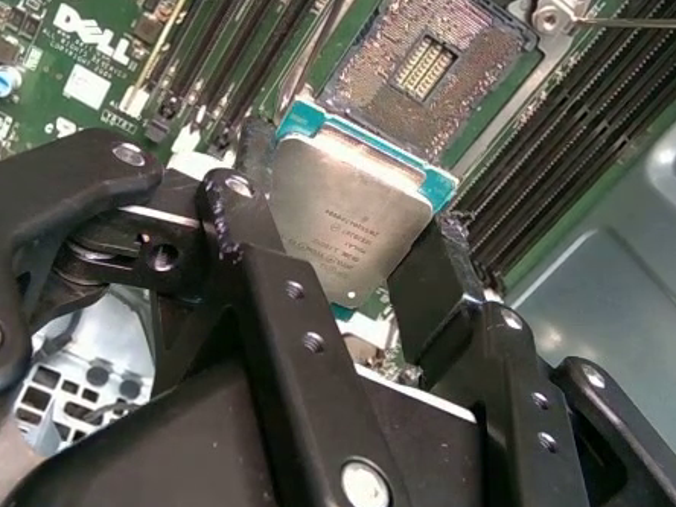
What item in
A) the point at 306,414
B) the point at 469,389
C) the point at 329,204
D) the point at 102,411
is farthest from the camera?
the point at 102,411

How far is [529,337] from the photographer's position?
119 millimetres

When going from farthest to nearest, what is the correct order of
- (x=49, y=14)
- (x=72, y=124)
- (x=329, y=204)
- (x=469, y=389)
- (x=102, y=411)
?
(x=102, y=411) → (x=72, y=124) → (x=49, y=14) → (x=329, y=204) → (x=469, y=389)

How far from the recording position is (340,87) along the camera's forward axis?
0.205 meters

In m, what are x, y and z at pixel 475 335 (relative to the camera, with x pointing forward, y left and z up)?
(0.118, -0.026, -0.016)

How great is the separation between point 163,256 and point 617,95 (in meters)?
0.180

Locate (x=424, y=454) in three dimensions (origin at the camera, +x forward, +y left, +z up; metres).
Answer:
(0.082, -0.011, -0.027)

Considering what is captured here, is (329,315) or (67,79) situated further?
(67,79)

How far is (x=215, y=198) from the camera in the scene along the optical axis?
10.4 centimetres

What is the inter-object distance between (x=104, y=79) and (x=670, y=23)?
17.5 centimetres

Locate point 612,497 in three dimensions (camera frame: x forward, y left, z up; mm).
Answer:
(103, -45, -40)

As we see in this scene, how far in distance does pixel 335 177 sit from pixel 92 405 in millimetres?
196

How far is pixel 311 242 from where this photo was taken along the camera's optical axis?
0.148 meters

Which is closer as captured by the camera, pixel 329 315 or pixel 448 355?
pixel 329 315

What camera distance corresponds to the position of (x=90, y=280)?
9.8cm

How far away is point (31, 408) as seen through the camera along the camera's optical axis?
25.4 cm

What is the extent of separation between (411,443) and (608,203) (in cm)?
18.6

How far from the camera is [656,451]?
0.103 meters

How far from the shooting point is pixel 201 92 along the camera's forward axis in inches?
7.93

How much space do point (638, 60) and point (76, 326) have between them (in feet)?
0.820

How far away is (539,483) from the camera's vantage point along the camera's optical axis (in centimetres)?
7.8

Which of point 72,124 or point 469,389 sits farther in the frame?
point 72,124

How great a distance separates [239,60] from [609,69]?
127mm
